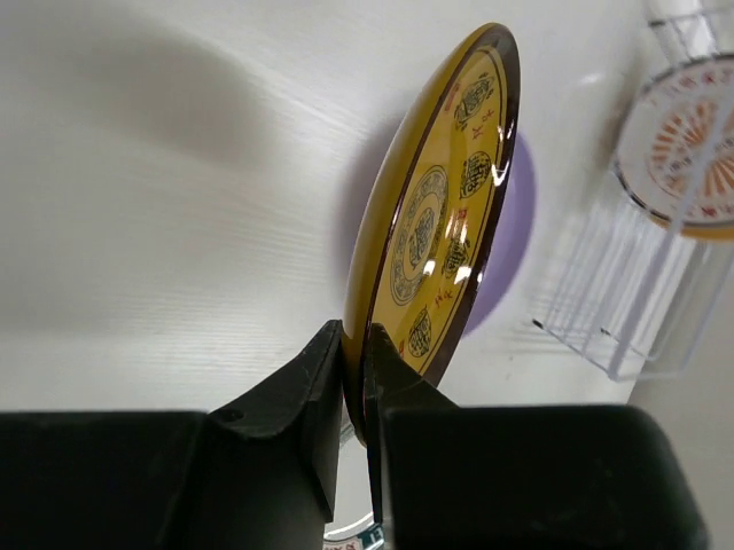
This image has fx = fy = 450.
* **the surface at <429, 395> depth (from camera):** 8.4 centimeters
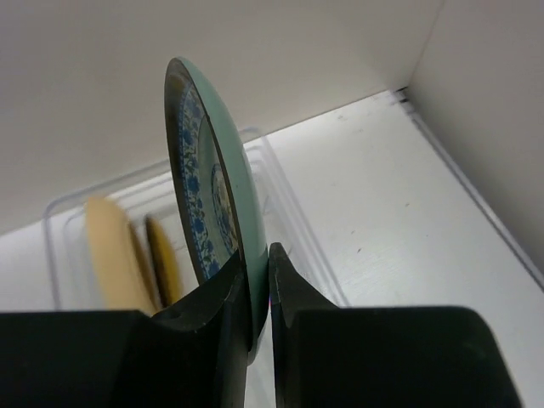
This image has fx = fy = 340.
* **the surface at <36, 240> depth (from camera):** 53.3 centimeters
